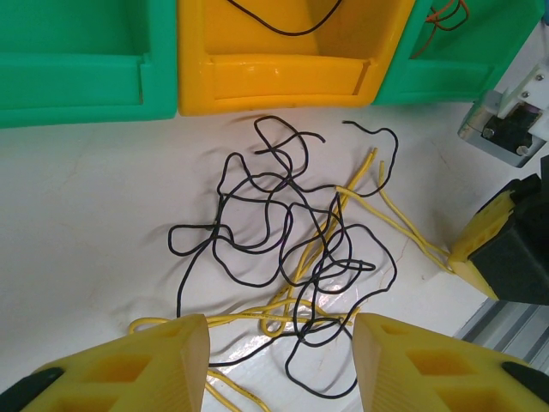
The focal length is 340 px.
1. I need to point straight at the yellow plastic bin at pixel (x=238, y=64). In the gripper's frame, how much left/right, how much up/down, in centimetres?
1.9 centimetres left, 6.3 centimetres up.
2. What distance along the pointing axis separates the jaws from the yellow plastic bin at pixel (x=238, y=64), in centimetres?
10.0 centimetres.
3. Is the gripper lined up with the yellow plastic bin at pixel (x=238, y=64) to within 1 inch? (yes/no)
No.
